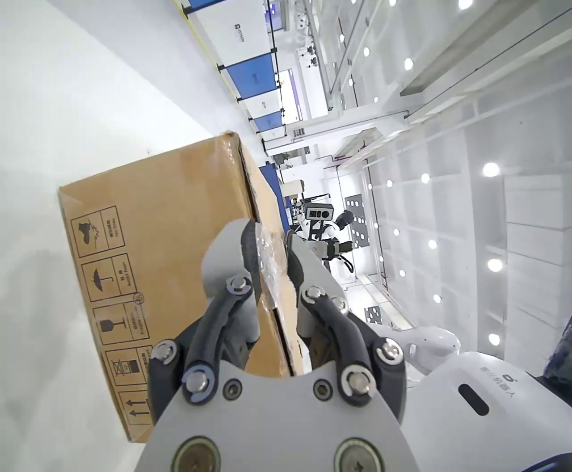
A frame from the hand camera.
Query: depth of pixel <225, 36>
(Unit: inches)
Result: 125.3 inches
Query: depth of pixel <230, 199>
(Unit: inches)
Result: 6.2 inches
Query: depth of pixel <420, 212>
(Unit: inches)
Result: 282.7 inches
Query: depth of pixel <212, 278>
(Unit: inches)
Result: 3.7 inches
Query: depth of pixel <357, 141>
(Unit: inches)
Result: 338.9 inches
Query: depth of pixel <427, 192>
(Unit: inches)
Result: 263.9 inches
